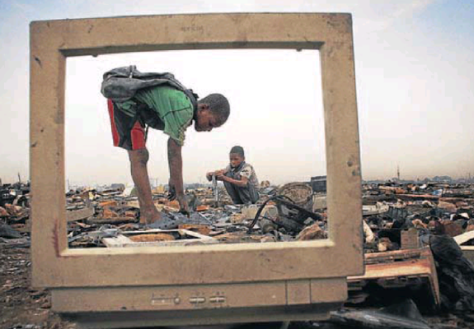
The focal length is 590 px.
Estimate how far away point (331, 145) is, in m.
2.334
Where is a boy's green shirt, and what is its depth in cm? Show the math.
Position in the image: (165, 108)
Edges: (135, 94), (190, 121)
Size in the image = sqrt((190 - 135)^2 + (121 - 94)^2) = 61 px
Physical size ≈ 35.3 cm
Distance = focal length * physical size / size in the image = 590 * 35.3 / 61 = 341.4 cm
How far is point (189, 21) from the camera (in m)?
2.358
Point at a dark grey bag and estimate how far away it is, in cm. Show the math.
Position in the image: (136, 81)
Edges: (102, 81), (197, 95)
Size in the image = sqrt((197 - 102)^2 + (95 - 81)^2) = 96 px
Physical size ≈ 56.6 cm
Distance = focal length * physical size / size in the image = 590 * 56.6 / 96 = 347.9 cm
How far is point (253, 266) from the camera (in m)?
2.330
